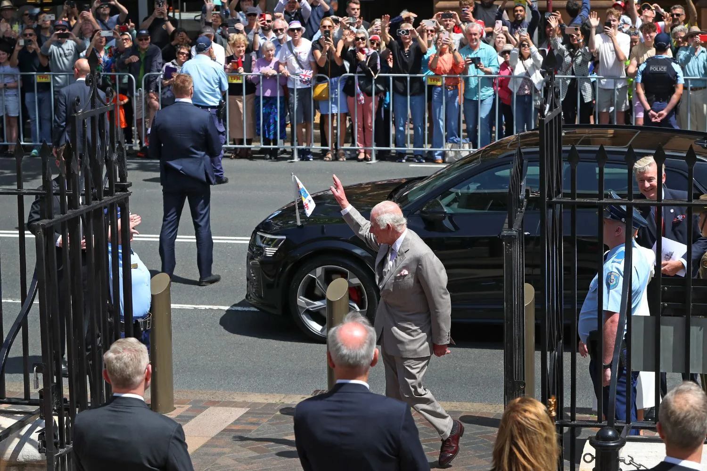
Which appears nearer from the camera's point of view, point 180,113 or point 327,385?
point 327,385

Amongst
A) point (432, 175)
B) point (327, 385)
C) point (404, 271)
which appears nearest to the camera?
point (404, 271)

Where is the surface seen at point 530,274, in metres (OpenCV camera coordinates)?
(1.49, 0.33, 17.77)

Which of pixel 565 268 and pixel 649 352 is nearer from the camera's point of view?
pixel 649 352

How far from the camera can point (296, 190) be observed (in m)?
16.4

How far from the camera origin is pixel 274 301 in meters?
19.0

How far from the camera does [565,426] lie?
10.8 meters

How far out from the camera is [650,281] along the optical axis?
11.8m

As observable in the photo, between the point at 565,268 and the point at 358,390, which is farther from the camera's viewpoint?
the point at 565,268

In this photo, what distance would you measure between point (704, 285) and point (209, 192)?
12.0 m

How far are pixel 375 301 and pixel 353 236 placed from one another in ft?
2.04

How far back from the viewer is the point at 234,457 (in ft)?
43.8

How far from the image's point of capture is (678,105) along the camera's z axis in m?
33.0

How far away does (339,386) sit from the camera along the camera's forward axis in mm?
8844

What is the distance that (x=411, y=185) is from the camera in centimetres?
2003

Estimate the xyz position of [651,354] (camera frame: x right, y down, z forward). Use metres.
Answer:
(1.47, 0.59, 10.45)

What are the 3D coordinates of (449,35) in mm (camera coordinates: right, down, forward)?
(1578, -3276, 34562)

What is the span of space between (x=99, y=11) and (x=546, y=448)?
37022 millimetres

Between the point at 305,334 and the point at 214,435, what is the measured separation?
511 cm

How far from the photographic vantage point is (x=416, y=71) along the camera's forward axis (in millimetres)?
35062

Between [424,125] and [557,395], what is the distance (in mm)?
24055

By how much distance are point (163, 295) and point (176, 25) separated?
32.8 metres

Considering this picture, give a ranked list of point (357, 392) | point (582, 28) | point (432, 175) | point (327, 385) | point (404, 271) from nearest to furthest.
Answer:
point (357, 392) < point (404, 271) < point (327, 385) < point (432, 175) < point (582, 28)
